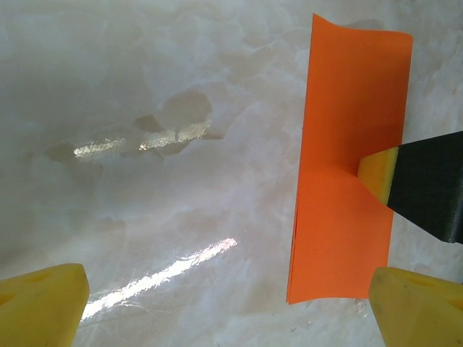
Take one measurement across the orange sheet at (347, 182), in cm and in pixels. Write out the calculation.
Real size ~ 20.4 cm
Endpoints: (337, 296), (362, 30)
Size in pixels = sqrt((362 - 337)**2 + (296 - 30)**2) = 267 px
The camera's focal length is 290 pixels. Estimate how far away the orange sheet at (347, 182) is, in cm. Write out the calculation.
Depth = focal length * real size / size in pixels = 290 * 20.4 / 267 = 22.2 cm
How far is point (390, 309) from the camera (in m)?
0.084
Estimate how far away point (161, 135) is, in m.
0.131
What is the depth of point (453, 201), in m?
0.136
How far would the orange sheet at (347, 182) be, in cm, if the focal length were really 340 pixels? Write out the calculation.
Depth = focal length * real size / size in pixels = 340 * 20.4 / 267 = 26.0 cm
